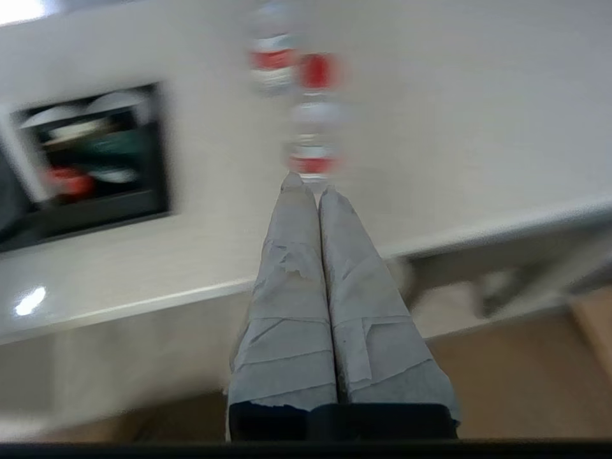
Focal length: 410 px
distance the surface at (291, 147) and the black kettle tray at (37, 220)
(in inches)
Somewhere around 14.2 inches.

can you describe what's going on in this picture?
a gripper with two fingers wrapped in pale tape is pointing at a light-coloured tabletop. there are two clear bottles with red and white labels on it, and a black tray of mixed items off to the left. the picture is quite blurry.

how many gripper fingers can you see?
there are two gripper fingers.

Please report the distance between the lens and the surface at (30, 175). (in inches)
About 19.4 inches from the camera.

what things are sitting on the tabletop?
there are two clear bottles and a black tray holding some white, green and red items.

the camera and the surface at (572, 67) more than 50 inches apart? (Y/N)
N

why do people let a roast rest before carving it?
resting lets the juices settle back into the meat so less runs out when you cut it.

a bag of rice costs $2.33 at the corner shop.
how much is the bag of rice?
$2.33

